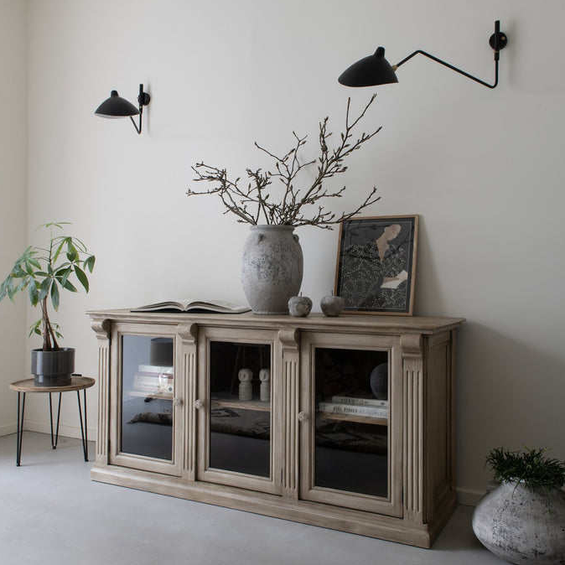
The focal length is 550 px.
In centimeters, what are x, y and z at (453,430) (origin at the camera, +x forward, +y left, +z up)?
(223, -70, -61)

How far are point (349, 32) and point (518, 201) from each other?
42.5 inches

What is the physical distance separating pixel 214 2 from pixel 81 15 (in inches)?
36.4

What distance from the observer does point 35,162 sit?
3390 mm

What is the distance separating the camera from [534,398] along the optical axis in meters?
2.15

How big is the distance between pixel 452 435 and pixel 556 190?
3.45 ft

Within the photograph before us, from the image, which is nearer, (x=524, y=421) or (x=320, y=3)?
(x=524, y=421)

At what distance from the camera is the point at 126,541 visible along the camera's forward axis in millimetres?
1890

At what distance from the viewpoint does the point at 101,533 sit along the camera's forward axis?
76.9 inches

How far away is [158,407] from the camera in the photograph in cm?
239

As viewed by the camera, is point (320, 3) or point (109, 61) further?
point (109, 61)

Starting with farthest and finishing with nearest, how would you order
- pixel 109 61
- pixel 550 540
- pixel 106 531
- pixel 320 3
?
pixel 109 61 > pixel 320 3 > pixel 106 531 > pixel 550 540

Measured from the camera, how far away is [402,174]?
2.38 m

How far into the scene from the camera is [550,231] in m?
2.12

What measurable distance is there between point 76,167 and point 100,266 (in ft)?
2.04

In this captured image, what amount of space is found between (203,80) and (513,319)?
1.92 metres

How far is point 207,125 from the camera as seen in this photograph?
2.84m

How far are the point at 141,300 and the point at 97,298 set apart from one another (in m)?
0.32

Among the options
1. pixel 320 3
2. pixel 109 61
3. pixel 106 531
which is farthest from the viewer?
pixel 109 61

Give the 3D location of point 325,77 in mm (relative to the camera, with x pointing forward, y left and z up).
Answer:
(2550, -201, 955)

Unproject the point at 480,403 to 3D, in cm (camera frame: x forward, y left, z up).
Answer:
(224, -81, -50)

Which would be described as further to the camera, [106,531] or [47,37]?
[47,37]

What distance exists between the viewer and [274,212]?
254cm
